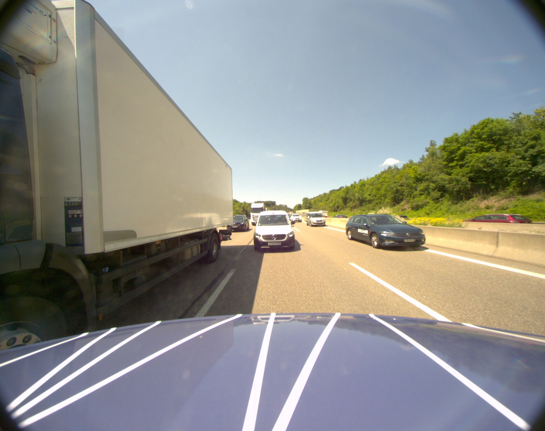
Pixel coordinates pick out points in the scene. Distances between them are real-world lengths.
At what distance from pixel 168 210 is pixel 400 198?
216 ft

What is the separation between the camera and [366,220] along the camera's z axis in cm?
959

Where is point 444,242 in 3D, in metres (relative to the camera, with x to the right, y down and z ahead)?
(6.85, 0.99, 7.66)

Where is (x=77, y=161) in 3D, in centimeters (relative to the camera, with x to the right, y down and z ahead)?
(-208, -59, 203)

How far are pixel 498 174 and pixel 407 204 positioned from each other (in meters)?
19.7

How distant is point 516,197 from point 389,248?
122ft

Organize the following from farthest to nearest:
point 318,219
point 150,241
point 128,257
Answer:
point 318,219, point 150,241, point 128,257

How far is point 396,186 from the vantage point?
5415 cm

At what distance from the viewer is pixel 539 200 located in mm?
25770

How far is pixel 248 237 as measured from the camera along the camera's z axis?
1447 centimetres

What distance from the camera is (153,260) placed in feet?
11.2

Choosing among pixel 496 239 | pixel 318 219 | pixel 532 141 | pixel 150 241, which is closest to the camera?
pixel 150 241

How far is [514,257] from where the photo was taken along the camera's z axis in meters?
5.39

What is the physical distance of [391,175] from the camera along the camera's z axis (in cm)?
6231

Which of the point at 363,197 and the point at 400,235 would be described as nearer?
the point at 400,235

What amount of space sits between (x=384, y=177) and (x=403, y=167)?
983cm

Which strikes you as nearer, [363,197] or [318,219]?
[318,219]

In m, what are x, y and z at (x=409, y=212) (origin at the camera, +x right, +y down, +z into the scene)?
(33.84, -1.38, 47.67)

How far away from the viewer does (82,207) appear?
80.8 inches

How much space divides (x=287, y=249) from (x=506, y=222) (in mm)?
18686

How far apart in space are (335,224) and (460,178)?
3277 centimetres

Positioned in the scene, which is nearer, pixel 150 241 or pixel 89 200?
pixel 89 200

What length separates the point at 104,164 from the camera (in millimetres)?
2301
